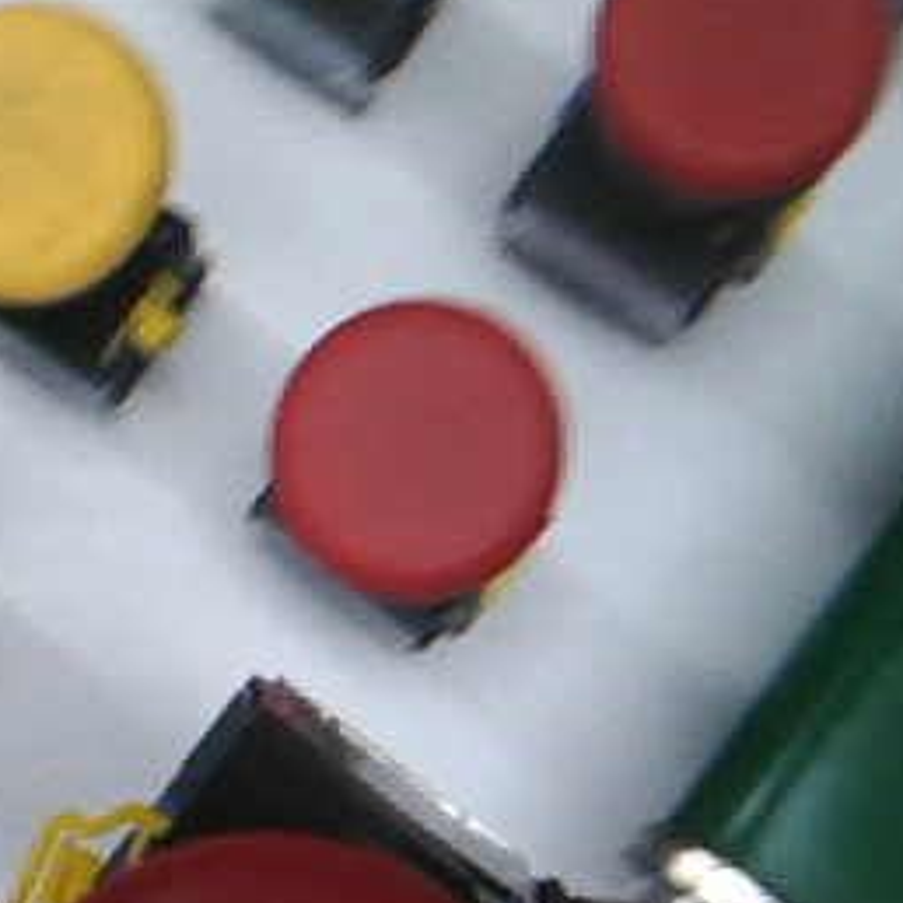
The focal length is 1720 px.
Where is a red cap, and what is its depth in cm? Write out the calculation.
Pixel: (750, 12)
Edges: (596, 43), (890, 43)
Apparent span = 890 - 596 = 294 px
True span ≈ 3.7 cm
Depth = focal length · true span / apparent span = 1720 · 3.7 / 294 = 21.6 cm
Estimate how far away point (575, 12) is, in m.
0.302
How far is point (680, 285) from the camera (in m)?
0.266
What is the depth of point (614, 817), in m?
0.290
